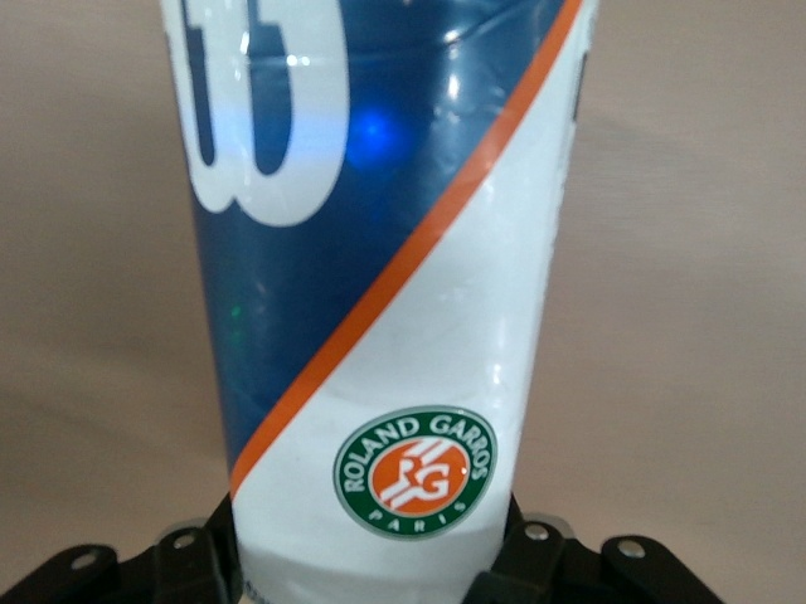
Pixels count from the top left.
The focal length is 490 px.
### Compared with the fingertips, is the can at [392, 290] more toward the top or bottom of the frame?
top

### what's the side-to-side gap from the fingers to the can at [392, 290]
right 8 mm

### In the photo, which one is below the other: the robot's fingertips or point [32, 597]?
point [32, 597]

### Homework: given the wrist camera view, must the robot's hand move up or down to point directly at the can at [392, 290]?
up

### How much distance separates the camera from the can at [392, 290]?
approx. 81 mm

